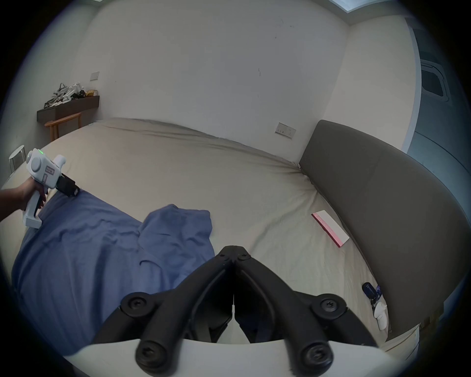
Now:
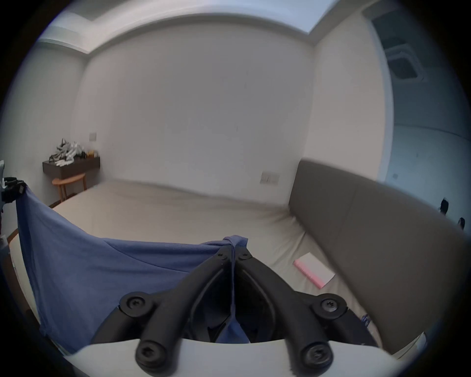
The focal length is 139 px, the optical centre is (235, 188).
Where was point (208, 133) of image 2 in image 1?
[227, 71]
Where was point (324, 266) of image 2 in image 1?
[339, 227]
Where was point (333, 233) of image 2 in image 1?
[351, 194]
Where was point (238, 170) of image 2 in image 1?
[253, 115]
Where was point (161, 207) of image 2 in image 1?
[164, 139]
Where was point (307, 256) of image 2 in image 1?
[323, 213]
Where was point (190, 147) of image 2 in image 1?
[204, 83]
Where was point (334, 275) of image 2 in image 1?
[348, 238]
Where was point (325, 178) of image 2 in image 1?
[347, 138]
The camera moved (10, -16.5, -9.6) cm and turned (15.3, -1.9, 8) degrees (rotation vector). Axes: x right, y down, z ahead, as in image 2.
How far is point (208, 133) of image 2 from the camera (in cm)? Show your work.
Same point in image 1: (227, 71)
Lens distortion: too large to triangulate
Depth by eye ~ 116.1 cm
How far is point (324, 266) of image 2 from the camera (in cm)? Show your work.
Same point in image 1: (339, 227)
Lens distortion: too large to triangulate
Depth by eye ~ 59.0 cm
